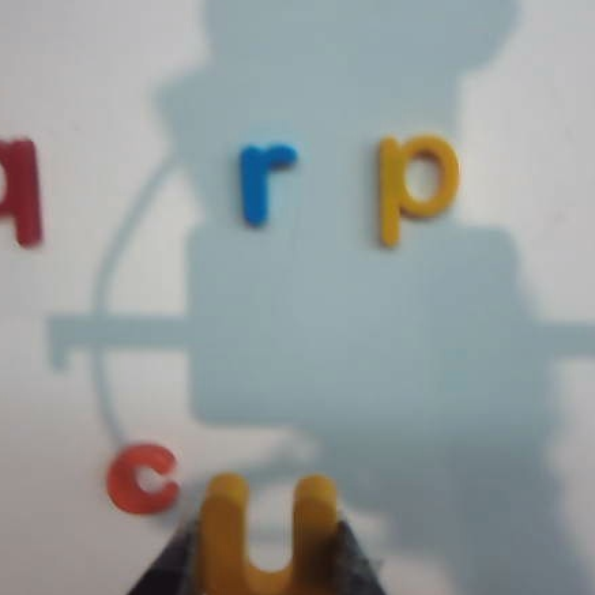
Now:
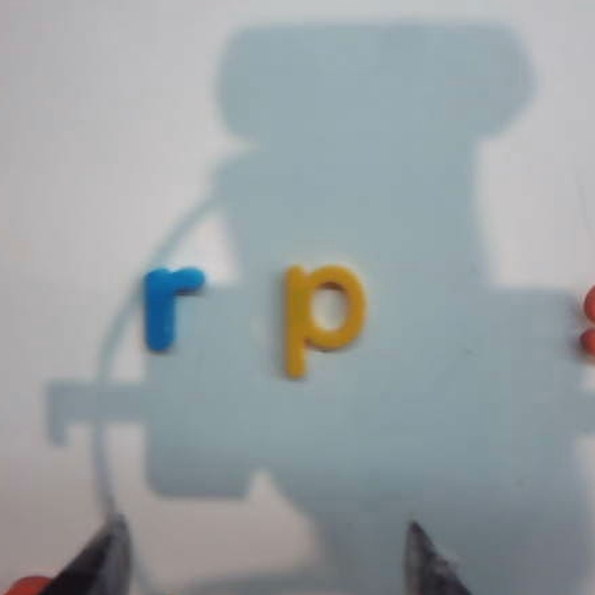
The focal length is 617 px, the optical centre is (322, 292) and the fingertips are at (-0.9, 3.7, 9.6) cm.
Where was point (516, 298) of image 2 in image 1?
out of view
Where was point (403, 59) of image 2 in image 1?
out of view
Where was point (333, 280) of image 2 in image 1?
[427, 150]
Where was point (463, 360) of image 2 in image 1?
[556, 224]
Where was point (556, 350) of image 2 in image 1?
out of view
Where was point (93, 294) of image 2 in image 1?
[189, 174]
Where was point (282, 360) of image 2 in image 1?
[376, 230]
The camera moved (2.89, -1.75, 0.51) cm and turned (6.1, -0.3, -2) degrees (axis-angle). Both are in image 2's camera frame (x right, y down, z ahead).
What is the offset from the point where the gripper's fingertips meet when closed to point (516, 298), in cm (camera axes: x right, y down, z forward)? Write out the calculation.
Match in image 1: out of view, so can't triangulate
Depth by eye ~ 17.6 cm
Right of the camera = (x - centre x) * depth / focal length = (516 - 322) * 17.6 / 617 = 5.5 cm
Down from the camera = (y - centre y) * depth / focal length = (298 - 292) * 17.6 / 617 = 0.2 cm
From the fingertips = (right, down, depth) - fingertips = (5.5, 0.2, 17.6) - (-0.9, 3.7, 9.6) = (6.4, -3.5, 8.0) cm
Between the fingers? no
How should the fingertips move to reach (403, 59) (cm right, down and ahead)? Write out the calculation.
Match in image 1: out of view, so can't triangulate
Depth by eye ~ 17.1 cm
Right of the camera = (x - centre x) * depth / focal length = (403 - 322) * 17.1 / 617 = 2.2 cm
Down from the camera = (y - centre y) * depth / focal length = (59 - 292) * 17.1 / 617 = -6.5 cm
From the fingertips = (right, down, depth) - fingertips = (2.2, -6.5, 17.1) - (-0.9, 3.7, 9.6) = (3.1, -10.2, 7.5) cm
Between the fingers? no
